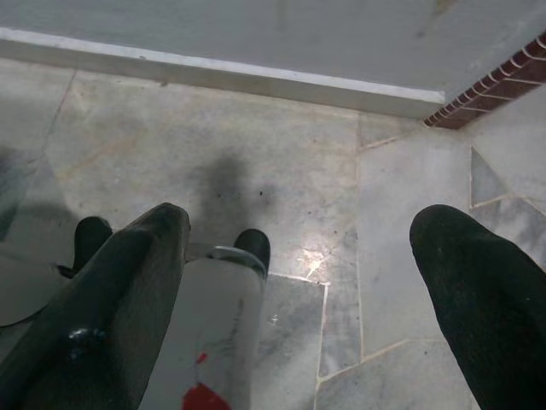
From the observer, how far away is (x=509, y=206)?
0.627m

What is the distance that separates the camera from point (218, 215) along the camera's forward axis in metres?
0.647

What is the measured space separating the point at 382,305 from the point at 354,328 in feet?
0.214

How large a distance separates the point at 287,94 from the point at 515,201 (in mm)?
461

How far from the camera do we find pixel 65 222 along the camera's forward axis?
65.7 centimetres

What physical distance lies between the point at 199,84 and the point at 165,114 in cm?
8.7

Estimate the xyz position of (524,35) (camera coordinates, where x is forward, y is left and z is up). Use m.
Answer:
(0.380, -0.281, 0.184)

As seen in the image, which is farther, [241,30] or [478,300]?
[241,30]

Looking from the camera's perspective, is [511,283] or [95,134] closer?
[511,283]

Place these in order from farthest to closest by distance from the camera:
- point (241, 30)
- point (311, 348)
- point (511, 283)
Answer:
point (311, 348), point (241, 30), point (511, 283)

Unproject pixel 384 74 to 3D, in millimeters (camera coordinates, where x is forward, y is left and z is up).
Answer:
(525, -174, 194)

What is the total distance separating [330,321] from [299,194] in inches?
9.31

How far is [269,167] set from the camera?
25.53 inches

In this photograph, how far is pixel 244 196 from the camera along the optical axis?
2.123 feet

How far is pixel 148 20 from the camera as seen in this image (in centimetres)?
48.6

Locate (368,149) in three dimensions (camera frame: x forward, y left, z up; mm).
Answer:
(644, -182, 99)

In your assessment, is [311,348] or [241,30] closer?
[241,30]

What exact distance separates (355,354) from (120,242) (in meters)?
0.634

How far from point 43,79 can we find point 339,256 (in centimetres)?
66.6

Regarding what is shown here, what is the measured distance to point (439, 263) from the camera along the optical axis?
8.5 cm

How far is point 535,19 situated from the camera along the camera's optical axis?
358mm

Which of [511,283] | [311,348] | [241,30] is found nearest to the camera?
[511,283]

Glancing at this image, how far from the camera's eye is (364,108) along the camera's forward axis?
63.6cm
